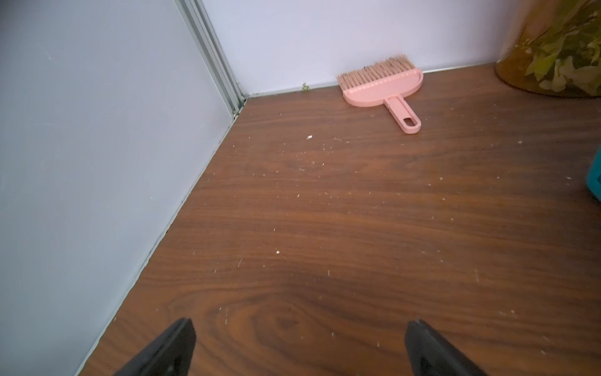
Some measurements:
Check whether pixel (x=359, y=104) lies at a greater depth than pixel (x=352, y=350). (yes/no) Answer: yes
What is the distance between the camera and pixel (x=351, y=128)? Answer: 31.2 centimeters
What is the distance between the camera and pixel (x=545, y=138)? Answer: 22.3 centimeters
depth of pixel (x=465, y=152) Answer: 23.5 centimeters
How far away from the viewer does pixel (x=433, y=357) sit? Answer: 7.0 centimeters
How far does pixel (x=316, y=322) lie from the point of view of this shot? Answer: 17.1 centimeters
